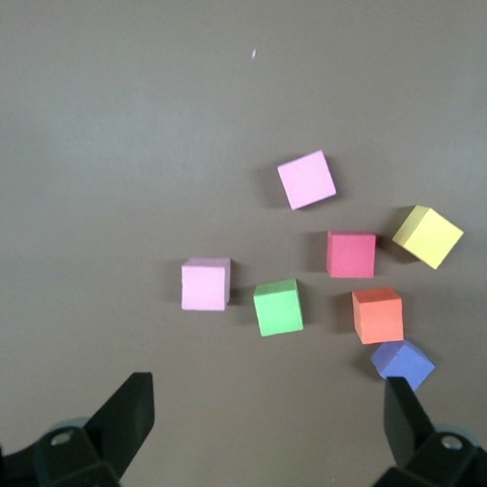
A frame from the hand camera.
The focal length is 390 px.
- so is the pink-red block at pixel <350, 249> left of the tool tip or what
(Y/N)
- N
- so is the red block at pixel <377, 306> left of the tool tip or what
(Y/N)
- N
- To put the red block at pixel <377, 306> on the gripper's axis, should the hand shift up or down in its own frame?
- In gripper coordinates, pointing straight at the red block at pixel <377, 306> requires the gripper to move down.
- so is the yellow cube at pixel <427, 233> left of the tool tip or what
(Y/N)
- N
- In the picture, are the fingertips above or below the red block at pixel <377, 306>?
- In the picture, the fingertips are below the red block at pixel <377, 306>.
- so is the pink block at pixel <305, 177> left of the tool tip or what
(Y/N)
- N
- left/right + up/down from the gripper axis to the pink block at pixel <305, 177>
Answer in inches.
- The alignment correction needed for the pink block at pixel <305, 177> in gripper coordinates is 1.0 inches right and 4.9 inches up.
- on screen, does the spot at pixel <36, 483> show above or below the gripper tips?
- The spot at pixel <36, 483> appears below the gripper tips in the shot.
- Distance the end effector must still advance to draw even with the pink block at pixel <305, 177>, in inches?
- Something like 14.6 inches.
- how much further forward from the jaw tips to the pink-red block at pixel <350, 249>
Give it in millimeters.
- Estimated 380 millimeters.
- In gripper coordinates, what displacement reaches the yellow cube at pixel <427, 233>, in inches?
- It's 7.6 inches right, 1.9 inches up and 15.0 inches forward.
